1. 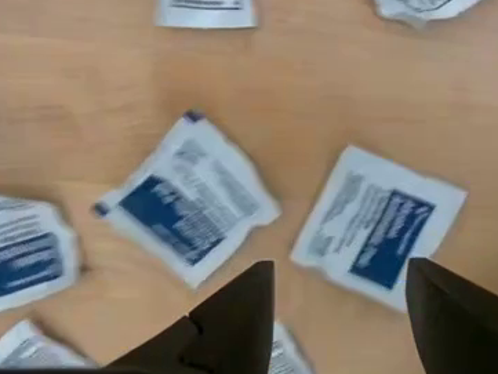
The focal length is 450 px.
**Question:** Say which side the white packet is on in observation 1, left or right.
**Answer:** right

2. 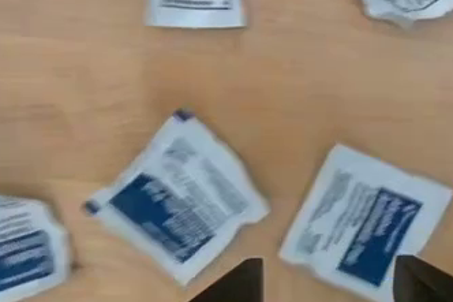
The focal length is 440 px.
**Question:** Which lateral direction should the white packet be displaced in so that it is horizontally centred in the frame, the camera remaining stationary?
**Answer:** left

